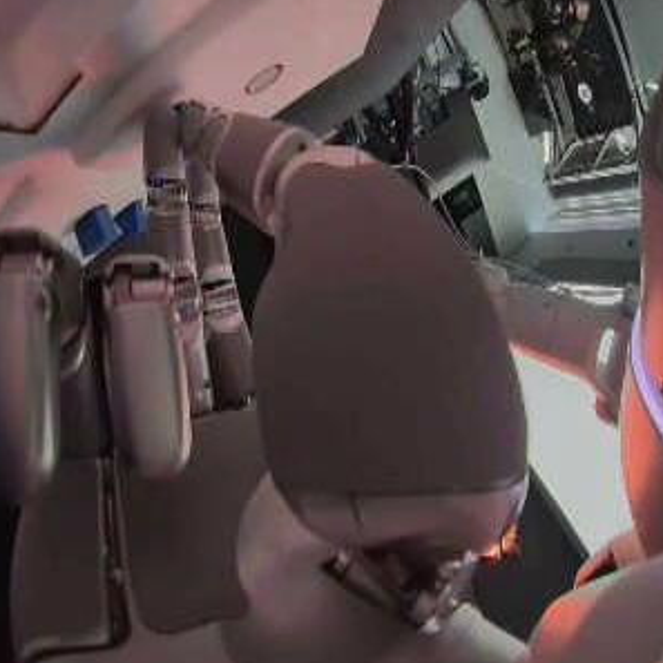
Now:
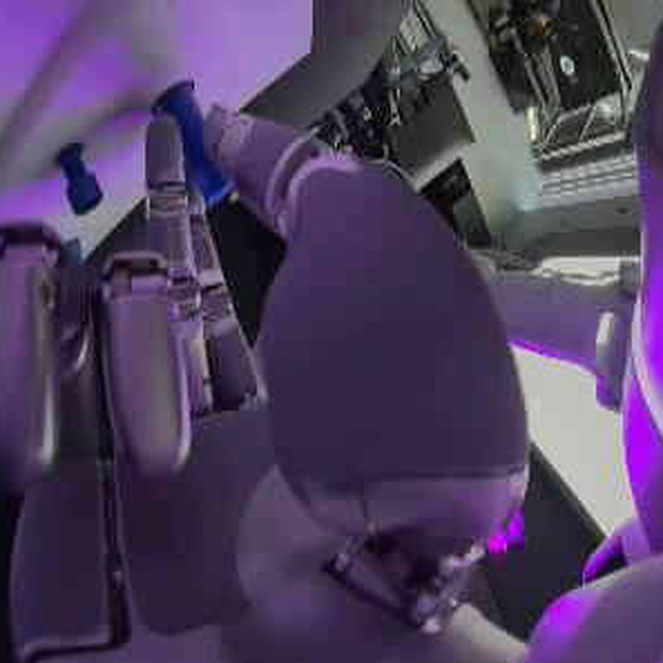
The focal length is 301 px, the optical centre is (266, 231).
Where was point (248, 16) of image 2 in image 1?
[331, 17]
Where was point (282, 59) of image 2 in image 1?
[339, 58]
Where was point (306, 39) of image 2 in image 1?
[363, 42]
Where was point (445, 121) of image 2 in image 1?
[462, 137]
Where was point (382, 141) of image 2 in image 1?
[404, 149]
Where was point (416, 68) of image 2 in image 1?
[436, 81]
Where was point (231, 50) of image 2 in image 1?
[310, 44]
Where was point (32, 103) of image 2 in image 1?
[166, 54]
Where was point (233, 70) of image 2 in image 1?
[304, 62]
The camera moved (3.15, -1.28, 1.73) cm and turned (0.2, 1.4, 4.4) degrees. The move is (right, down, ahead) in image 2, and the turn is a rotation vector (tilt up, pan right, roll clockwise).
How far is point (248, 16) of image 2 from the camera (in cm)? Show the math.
Same point in image 1: (331, 17)
Lens distortion: too large to triangulate
Depth ≈ 12.3 cm
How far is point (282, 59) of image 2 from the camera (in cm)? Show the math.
Same point in image 1: (339, 58)
Lens distortion: too large to triangulate
Depth ≈ 19.5 cm
